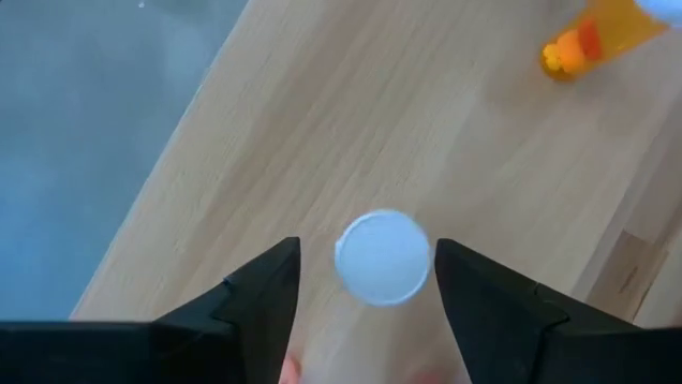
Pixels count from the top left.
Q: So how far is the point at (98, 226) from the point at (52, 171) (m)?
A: Around 0.208 metres, point to point.
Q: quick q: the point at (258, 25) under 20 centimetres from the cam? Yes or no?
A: yes
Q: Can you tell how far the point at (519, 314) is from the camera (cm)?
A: It's 6.5 centimetres away.
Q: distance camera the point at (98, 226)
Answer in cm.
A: 98.1 centimetres.
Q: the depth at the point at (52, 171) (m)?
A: That's 0.986 metres.
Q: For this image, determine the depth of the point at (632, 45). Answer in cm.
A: 12.6 centimetres.
